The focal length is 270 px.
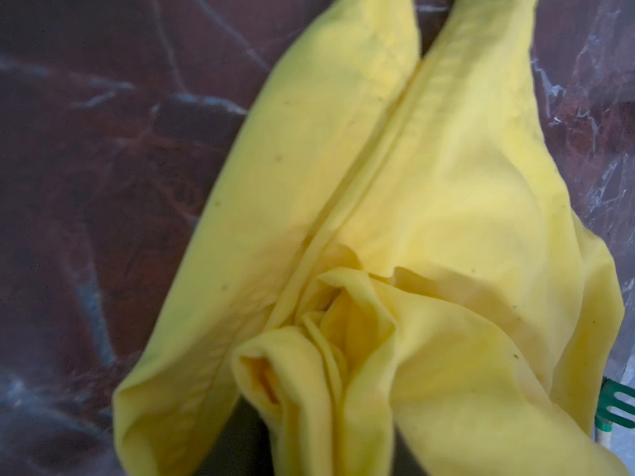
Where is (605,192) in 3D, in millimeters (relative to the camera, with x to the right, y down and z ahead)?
(259, -38, 249)

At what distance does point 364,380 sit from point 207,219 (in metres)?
0.061

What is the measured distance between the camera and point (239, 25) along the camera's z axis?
2.81 inches

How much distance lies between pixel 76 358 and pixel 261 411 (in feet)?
0.166

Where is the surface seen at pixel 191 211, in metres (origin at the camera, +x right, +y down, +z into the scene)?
(-0.036, -0.007, 0.075)

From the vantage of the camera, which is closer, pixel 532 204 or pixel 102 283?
pixel 102 283

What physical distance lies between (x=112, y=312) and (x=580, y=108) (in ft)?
0.924

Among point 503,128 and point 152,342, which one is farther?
point 503,128

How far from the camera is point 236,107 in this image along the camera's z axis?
75 millimetres

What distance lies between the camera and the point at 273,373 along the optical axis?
0.068m

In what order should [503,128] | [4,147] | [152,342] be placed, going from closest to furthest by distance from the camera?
[4,147], [152,342], [503,128]

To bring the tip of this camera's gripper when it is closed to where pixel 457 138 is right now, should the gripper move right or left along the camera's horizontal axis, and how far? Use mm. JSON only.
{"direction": "right", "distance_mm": 55}

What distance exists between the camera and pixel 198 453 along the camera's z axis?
81 millimetres

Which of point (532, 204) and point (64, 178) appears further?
point (532, 204)

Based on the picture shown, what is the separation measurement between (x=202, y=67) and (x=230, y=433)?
0.088m

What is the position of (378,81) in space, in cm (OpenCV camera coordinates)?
(2.0, -4.8, 8.7)

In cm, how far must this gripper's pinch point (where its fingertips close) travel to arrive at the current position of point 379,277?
4.5

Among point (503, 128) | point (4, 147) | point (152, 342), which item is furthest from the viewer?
point (503, 128)

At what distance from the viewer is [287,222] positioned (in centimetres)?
8.4

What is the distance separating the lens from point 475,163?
0.111 m

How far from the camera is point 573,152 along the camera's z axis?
19.7 cm

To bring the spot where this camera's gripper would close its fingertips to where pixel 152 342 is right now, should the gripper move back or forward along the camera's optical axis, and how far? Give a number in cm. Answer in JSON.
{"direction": "back", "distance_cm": 2.1}

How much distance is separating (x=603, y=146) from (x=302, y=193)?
28.0 centimetres

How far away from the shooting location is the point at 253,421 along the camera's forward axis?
0.230 feet

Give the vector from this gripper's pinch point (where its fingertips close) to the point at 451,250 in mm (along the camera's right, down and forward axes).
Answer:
(59, -45, 18)

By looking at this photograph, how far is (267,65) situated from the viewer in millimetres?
77
